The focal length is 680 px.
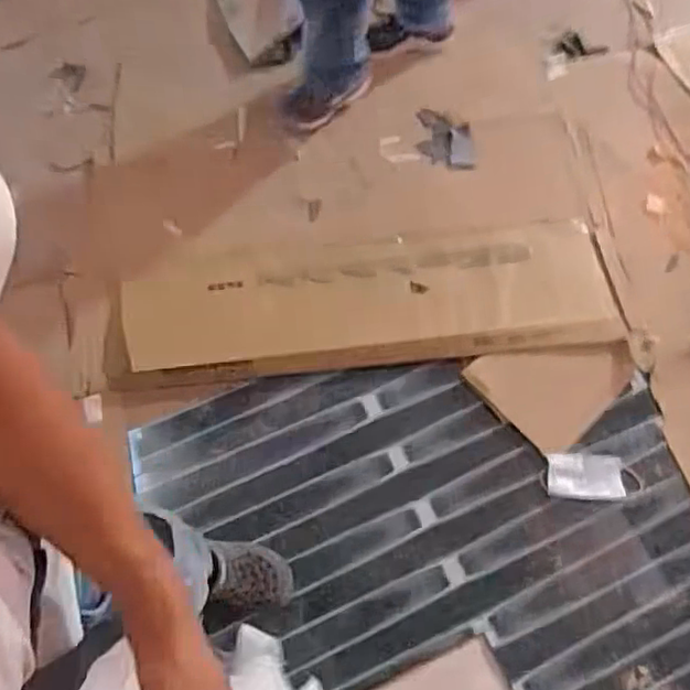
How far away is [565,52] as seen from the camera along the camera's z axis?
187.9 cm

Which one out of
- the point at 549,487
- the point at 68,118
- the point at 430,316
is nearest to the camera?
the point at 549,487

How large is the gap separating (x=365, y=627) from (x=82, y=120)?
4.839 ft

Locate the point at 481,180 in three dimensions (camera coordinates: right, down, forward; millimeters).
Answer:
(354, -428, 1756)

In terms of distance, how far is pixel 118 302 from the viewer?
5.319 feet

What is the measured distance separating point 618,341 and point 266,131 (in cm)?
103.1

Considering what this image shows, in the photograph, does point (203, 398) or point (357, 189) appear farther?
point (357, 189)

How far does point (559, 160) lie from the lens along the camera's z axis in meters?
1.742

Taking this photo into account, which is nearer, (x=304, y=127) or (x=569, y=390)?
(x=569, y=390)

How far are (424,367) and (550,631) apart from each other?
2.021ft

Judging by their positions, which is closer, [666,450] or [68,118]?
[666,450]

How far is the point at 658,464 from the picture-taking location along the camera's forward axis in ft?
5.033

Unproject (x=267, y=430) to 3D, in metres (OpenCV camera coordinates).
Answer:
(-0.178, 0.195, 1.547)

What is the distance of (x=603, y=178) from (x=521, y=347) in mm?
506

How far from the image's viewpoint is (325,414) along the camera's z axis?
1.553m

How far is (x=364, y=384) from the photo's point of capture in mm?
1565

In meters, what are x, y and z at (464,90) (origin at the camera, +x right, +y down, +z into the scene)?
(0.331, -0.702, 1.868)

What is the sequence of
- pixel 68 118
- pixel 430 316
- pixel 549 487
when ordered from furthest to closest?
pixel 68 118 > pixel 430 316 > pixel 549 487

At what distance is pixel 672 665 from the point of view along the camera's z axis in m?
1.383

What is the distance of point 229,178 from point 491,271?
0.717 m

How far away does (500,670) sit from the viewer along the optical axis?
1.394 metres

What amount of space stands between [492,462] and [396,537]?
271 millimetres

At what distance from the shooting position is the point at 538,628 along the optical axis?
139.8cm
